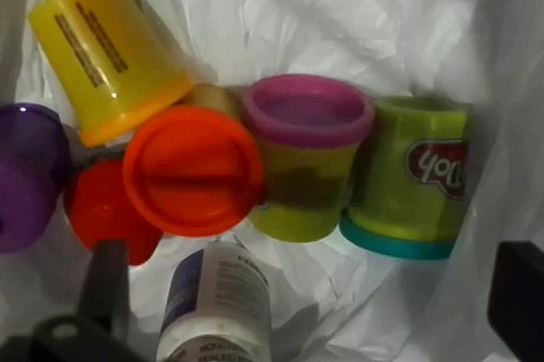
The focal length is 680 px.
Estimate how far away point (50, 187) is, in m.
0.263
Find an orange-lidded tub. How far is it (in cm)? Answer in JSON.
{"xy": [194, 170], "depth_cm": 25.0}
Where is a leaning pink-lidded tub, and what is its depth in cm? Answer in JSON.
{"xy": [306, 175], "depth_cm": 25.4}
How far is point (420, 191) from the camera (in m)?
0.255
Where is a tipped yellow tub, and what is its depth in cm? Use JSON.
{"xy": [103, 47], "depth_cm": 24.6}
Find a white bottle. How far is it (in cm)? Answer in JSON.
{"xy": [229, 305], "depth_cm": 27.2}
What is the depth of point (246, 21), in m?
0.276
